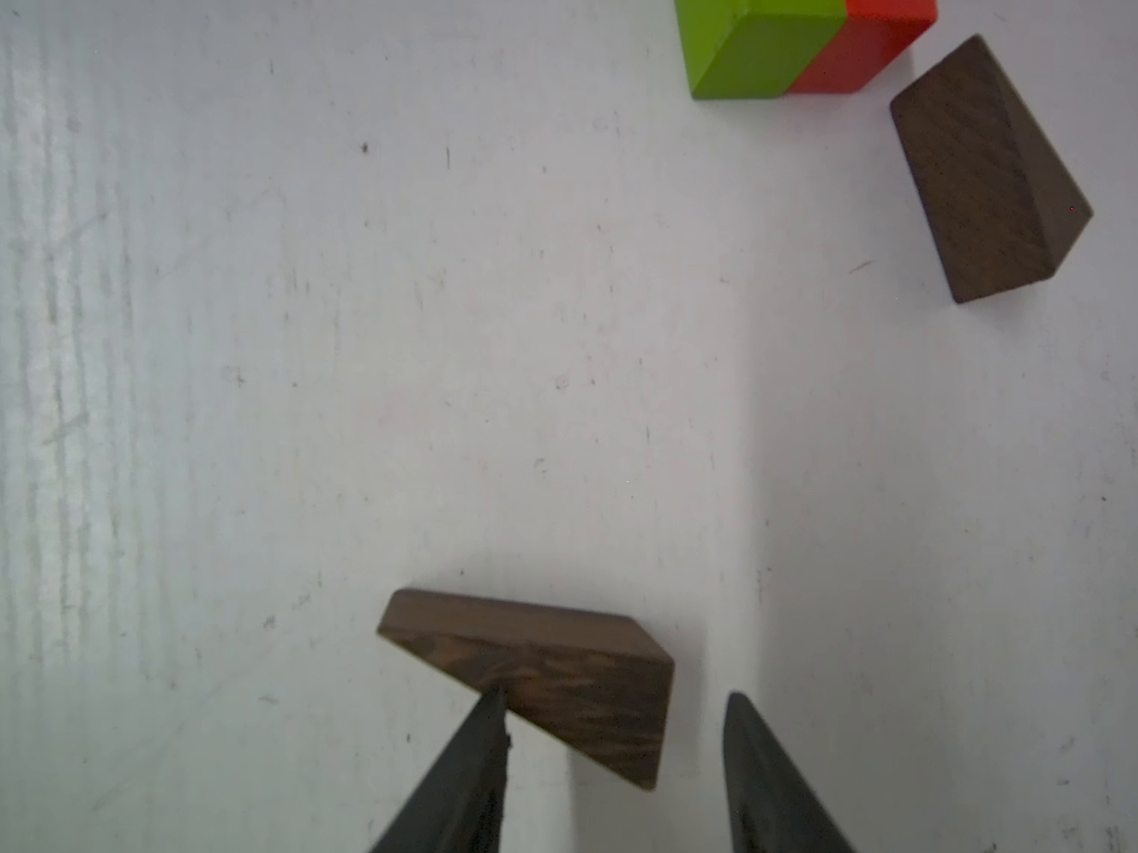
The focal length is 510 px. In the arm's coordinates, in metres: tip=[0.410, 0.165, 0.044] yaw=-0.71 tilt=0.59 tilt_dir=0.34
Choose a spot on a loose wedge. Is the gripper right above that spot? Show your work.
Loose wedge: at (549, 674)
Where the gripper would land: (596, 705)
Gap right in the picture: about -0.009 m
Gap up in the picture: about 0.006 m
Picture right, in the arm's axes = (cos(yaw), sin(yaw)) = (cos(-0.71), sin(-0.71)) = (0.758, -0.652)
Picture up, in the arm's axes = (-sin(yaw), cos(yaw)) = (0.652, 0.758)
Move = gap right * picture right + gap up * picture up = -0.009 * (0.758, -0.652) + 0.006 * (0.652, 0.758) = (-0.003, 0.010) m
Goal = tip + move = (0.410, 0.165) + (-0.003, 0.010) = (0.407, 0.175) m
Distance to move = sqrt((-0.003)^2 + 0.010^2) = 0.010 m
Lined up (within 0.02 m)? 0.010 < 0.02, so yes
